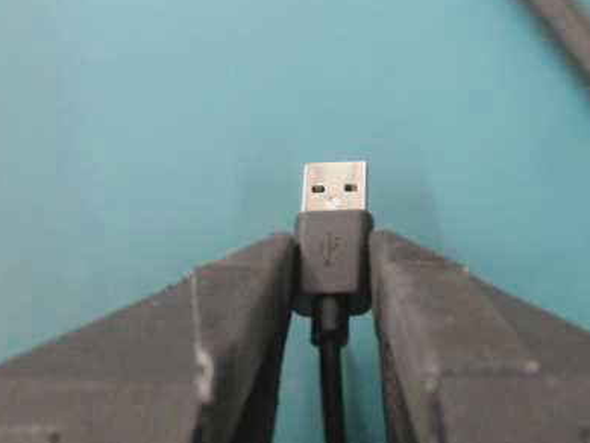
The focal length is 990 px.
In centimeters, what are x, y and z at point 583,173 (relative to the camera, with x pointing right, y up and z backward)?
(6.2, 1.0, -21.0)

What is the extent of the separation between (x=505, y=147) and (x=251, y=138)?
2.20 inches

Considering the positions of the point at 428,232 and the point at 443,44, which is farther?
the point at 443,44

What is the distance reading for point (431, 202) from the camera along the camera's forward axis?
0.205 meters

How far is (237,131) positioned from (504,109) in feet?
0.198

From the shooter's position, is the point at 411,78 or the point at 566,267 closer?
the point at 566,267

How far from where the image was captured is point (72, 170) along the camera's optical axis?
21.1 cm

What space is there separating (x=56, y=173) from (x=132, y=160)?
16 mm

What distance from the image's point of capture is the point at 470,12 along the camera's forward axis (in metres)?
0.240

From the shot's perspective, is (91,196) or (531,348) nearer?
(531,348)

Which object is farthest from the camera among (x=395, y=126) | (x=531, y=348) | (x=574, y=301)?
(x=395, y=126)

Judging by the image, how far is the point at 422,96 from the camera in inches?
8.81

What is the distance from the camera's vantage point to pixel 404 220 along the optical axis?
0.203 m

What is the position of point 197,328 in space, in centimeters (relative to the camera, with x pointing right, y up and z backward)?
(-1.0, -1.1, -9.8)

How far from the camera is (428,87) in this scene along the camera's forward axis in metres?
0.225

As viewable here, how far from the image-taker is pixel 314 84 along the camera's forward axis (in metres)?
0.226

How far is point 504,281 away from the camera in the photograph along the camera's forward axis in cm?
19.4

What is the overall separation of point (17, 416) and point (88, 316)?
11.3cm

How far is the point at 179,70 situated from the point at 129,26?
20 mm

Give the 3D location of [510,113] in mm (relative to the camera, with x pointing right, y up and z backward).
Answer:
(48, 24, -220)

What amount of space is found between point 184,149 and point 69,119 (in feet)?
0.090

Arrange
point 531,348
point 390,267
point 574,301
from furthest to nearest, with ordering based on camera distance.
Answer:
point 574,301, point 390,267, point 531,348

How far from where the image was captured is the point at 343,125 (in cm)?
21.8
